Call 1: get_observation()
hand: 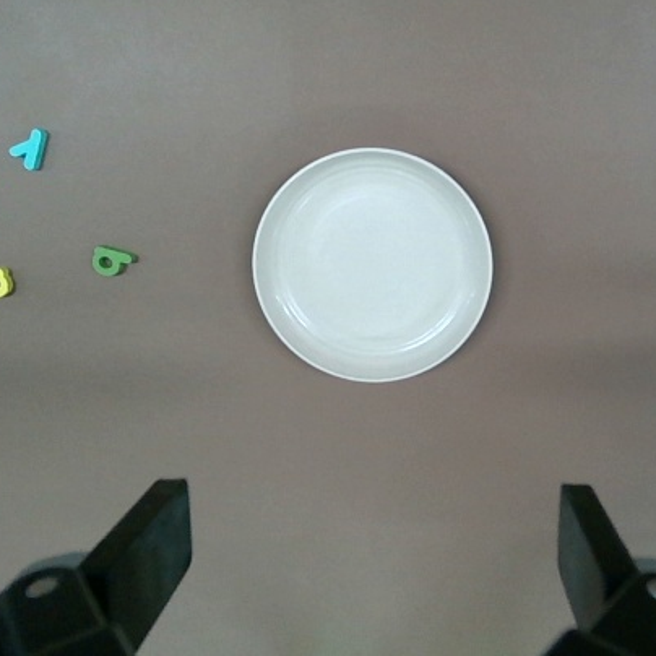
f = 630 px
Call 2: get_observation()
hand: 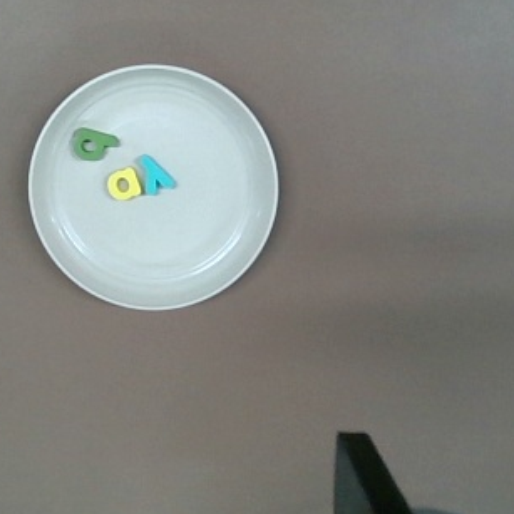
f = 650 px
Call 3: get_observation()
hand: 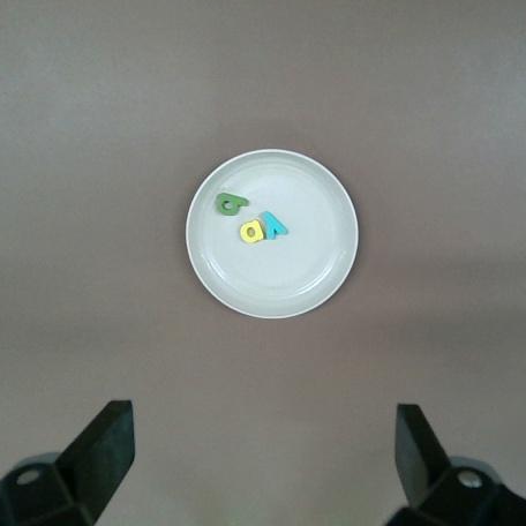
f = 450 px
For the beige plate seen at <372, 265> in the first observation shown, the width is 8 inches.
